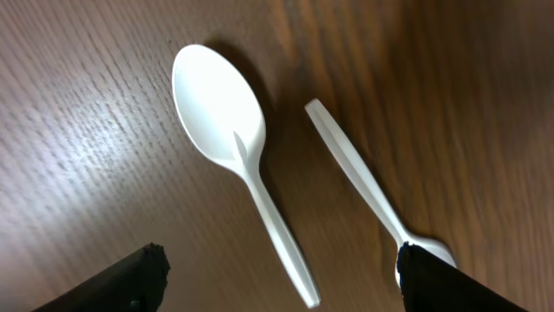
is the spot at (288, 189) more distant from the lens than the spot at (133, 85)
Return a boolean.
True
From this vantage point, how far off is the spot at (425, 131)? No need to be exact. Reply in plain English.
The range from the camera to the spot at (425, 131) is 17 cm.
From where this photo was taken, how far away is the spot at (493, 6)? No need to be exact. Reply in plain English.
In this image, the depth of the spot at (493, 6) is roughly 15 cm.
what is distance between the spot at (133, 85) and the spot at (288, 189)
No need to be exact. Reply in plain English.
In the real scene, the spot at (133, 85) and the spot at (288, 189) are separated by 10 cm, point to point.
